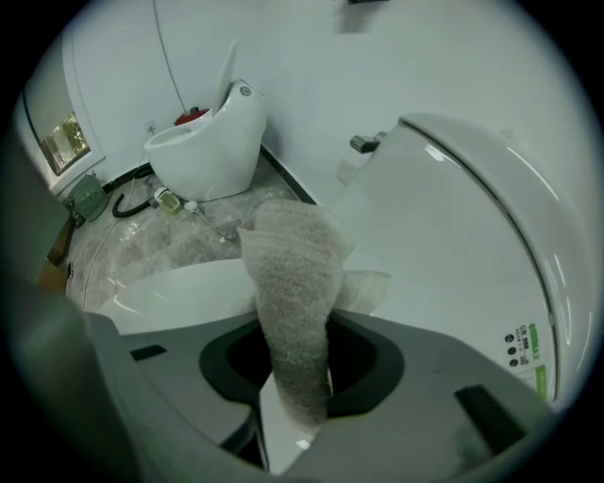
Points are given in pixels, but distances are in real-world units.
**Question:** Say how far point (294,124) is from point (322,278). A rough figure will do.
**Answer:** 91 centimetres.

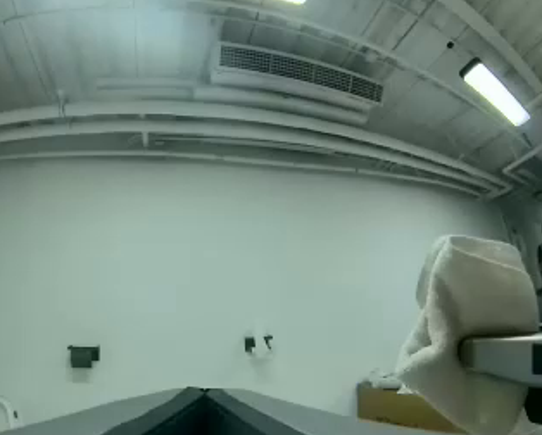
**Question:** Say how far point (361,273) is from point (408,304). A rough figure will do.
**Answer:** 65 centimetres.

